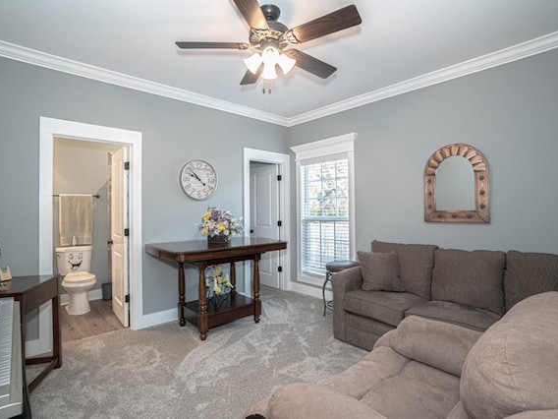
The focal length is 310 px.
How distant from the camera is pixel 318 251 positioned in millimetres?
4586

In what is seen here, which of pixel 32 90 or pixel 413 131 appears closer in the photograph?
pixel 32 90

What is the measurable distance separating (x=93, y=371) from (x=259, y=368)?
1350mm

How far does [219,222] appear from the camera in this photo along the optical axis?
11.3ft

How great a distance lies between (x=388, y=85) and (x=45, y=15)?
3.29 metres

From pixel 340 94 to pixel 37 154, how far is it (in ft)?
10.9

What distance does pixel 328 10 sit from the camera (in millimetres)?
2237

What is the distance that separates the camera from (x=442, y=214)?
329 centimetres

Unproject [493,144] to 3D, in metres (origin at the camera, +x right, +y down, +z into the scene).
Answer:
(2.07, -0.63, 2.98)

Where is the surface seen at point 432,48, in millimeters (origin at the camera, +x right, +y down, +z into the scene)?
(1399, -1463, 2815)

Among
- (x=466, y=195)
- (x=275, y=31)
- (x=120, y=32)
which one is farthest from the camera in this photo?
(x=466, y=195)

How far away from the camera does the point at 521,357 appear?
767 millimetres

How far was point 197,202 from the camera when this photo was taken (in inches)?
155

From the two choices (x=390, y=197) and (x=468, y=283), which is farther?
(x=390, y=197)

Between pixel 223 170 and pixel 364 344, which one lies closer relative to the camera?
pixel 364 344

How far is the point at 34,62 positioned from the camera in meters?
2.84

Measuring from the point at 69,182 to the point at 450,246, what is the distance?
509 centimetres

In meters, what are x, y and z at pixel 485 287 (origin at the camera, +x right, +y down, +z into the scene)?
(1.71, 0.65, 2.56)

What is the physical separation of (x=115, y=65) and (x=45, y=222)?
1665 millimetres

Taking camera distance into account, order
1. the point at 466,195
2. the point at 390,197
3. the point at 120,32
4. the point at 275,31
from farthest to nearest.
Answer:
the point at 390,197 > the point at 466,195 > the point at 120,32 > the point at 275,31

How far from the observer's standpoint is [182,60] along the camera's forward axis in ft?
9.74

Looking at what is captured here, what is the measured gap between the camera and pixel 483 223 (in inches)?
120

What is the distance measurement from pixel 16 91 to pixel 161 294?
7.96 feet
